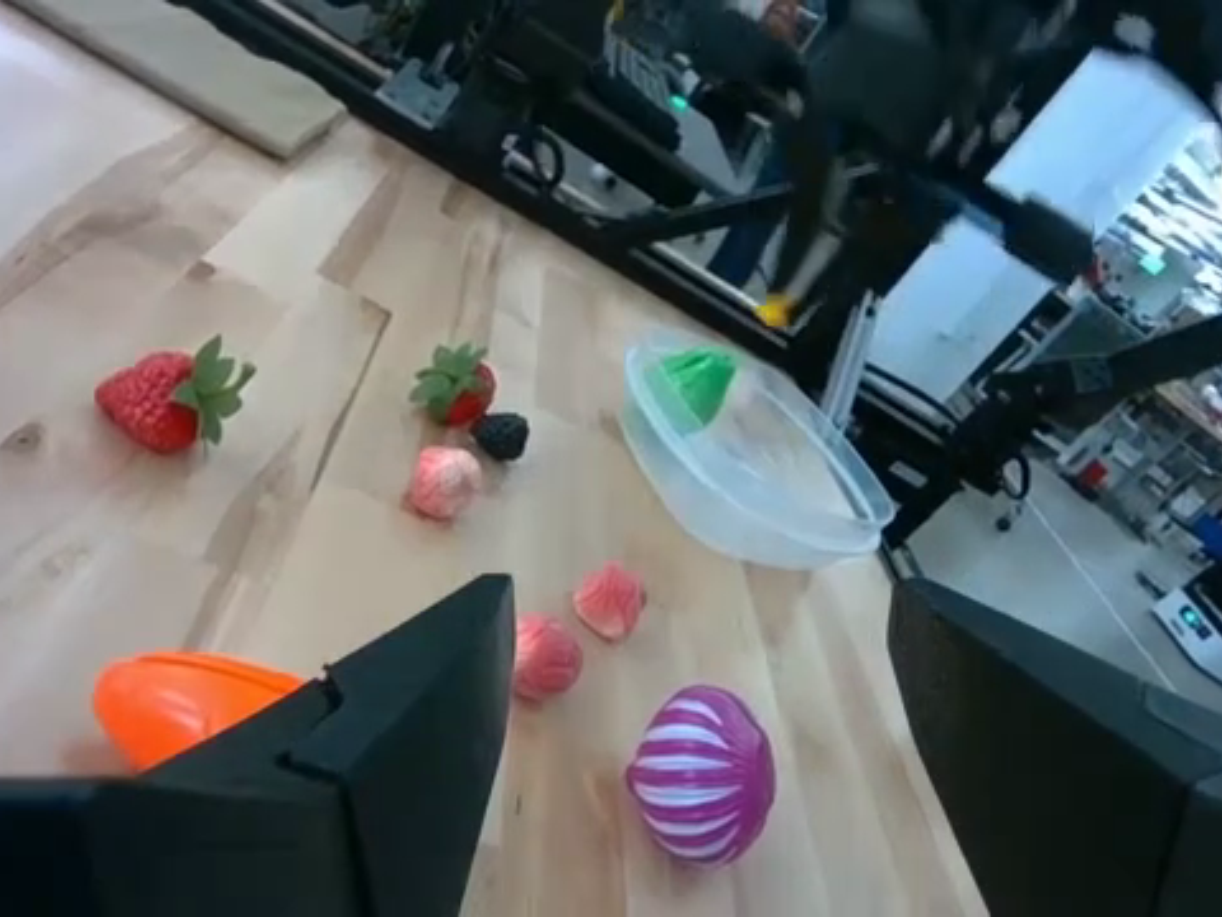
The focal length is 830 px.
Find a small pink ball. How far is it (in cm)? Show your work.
Pixel: (548, 671)
Opposite edges: (547, 617), (547, 696)
Size in the image = 696 - 617 = 79 px
Physical size ≈ 2.8 cm
Distance = focal length × physical size / size in the image = 830 × 2.8 / 79 = 29.4 cm
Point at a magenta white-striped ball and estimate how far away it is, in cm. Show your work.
Pixel: (701, 775)
Opposite edges: (669, 852), (741, 701)
Size in the image = √((741 - 669)² + (852 - 701)²) = 167 px
Physical size ≈ 5.4 cm
Distance = focal length × physical size / size in the image = 830 × 5.4 / 167 = 26.8 cm
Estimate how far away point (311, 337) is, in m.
0.374
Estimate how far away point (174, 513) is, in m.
0.262
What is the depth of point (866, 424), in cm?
84.8
